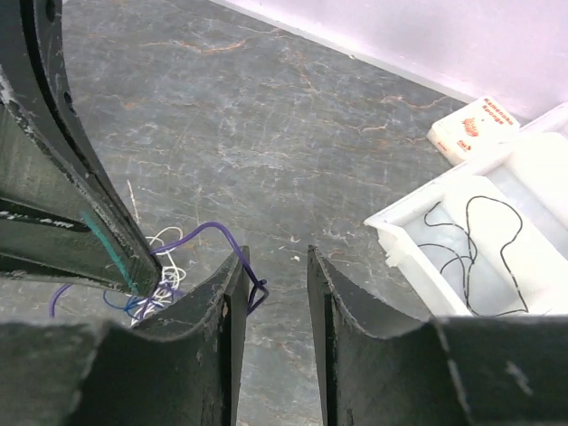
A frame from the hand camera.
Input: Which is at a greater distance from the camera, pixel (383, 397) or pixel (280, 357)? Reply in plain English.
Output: Pixel (280, 357), it's more distant.
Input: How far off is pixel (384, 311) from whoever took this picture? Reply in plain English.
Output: It's roughly 8.3 centimetres from the lens.
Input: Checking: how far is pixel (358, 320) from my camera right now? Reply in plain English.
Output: It's about 7.7 centimetres away.
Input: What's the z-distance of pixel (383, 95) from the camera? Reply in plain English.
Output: 55.0 centimetres or so.
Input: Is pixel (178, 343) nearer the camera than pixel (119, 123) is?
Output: Yes.
